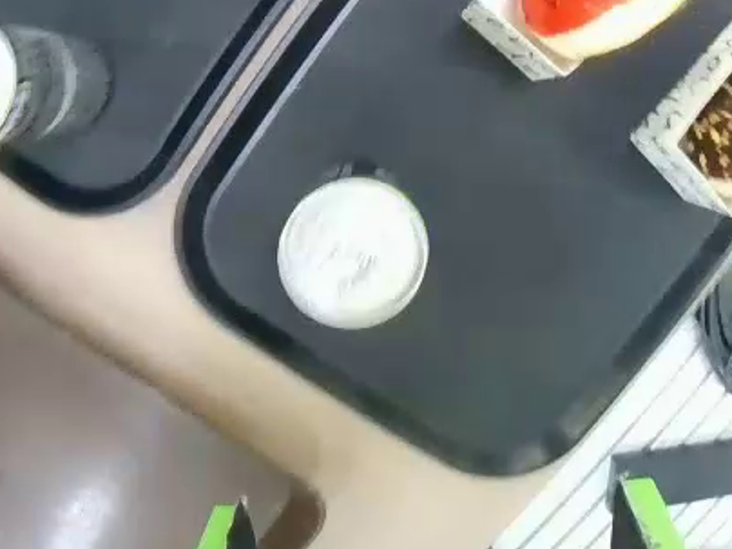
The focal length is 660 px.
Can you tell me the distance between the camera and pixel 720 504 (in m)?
0.569

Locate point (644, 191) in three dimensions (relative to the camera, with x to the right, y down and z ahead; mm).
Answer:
(154, -48, 342)

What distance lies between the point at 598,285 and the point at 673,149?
0.095 metres

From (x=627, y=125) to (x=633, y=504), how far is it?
26.9 centimetres

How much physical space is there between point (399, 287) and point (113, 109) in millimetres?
195

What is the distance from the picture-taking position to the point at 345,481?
38.3cm

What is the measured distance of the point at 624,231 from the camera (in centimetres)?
34.7

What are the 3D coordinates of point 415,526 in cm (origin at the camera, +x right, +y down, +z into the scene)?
(3.0, 15.9, 39.4)

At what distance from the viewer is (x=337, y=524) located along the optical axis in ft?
1.285

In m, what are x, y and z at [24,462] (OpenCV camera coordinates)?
(-0.224, 0.119, 0.376)

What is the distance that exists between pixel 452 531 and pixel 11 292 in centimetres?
30.8

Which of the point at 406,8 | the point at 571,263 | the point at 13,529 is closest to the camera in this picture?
the point at 406,8

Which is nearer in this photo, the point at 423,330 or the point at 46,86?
the point at 46,86

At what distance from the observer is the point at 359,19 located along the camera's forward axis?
31.5 cm

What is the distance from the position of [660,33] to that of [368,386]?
0.841 feet

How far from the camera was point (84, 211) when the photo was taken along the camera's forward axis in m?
0.330

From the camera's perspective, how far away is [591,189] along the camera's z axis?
0.341 metres

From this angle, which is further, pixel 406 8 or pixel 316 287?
pixel 406 8

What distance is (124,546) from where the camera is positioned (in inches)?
15.47

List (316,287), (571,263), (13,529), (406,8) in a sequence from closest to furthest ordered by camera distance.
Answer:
(316,287), (406,8), (571,263), (13,529)

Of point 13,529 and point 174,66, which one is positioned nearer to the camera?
point 174,66

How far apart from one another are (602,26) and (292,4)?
0.154 metres

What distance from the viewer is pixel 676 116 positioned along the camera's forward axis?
29.7 cm
